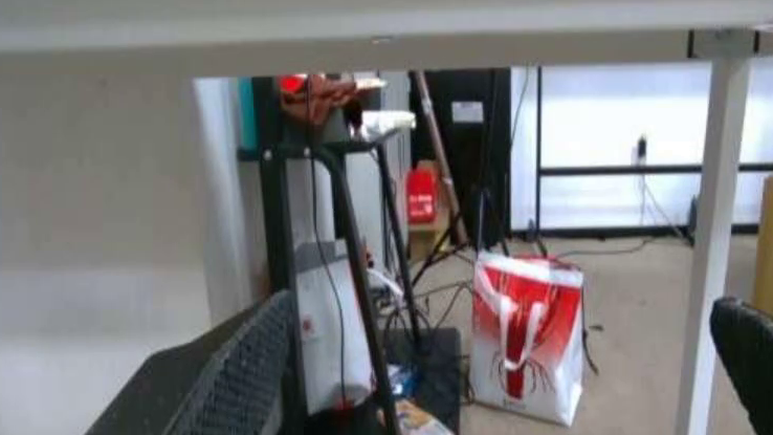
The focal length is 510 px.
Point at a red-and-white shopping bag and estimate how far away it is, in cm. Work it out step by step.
Position in the image: (526, 298)
Endpoints: (472, 337), (581, 341)
Apparent size = √((581 − 472)² + (341 − 337)²) = 109 px
True size ≈ 28.6 cm
Distance from the camera = focal length × true size ÷ apparent size = 510 × 28.6 ÷ 109 = 133.8 cm
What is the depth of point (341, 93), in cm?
99.9
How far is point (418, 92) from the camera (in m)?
2.72
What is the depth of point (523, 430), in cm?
131.3
